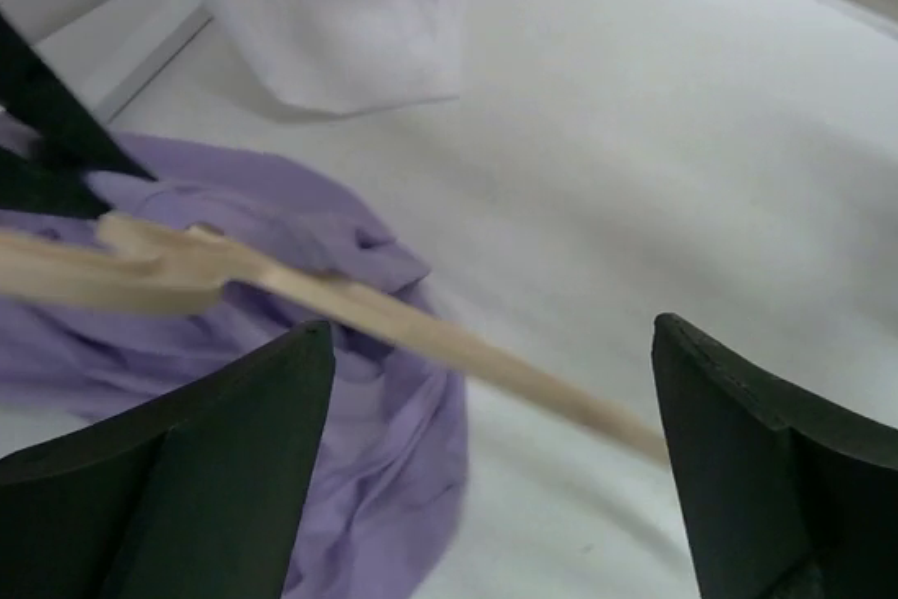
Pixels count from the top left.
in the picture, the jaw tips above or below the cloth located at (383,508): Above.
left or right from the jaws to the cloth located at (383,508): Left.
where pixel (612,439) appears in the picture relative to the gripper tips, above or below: Below.
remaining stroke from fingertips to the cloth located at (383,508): 3cm.
